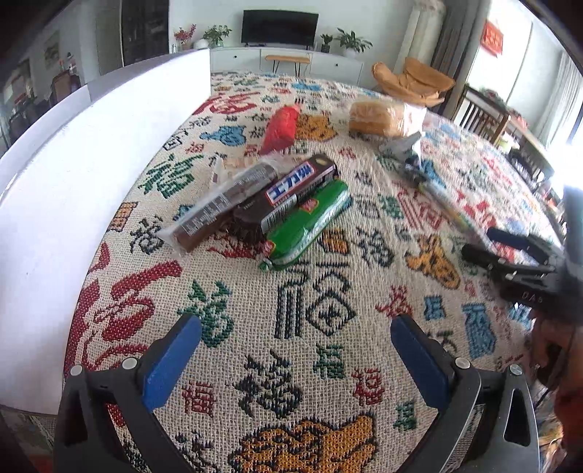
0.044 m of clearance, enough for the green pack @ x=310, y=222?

Yes.

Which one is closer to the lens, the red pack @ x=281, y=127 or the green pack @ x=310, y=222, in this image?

The green pack.

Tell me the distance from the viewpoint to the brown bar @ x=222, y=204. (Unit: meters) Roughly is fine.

About 0.15 m.

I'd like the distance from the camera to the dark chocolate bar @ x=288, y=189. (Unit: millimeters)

About 160 mm.

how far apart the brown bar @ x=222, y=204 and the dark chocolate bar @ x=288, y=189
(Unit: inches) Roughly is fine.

About 2 in.

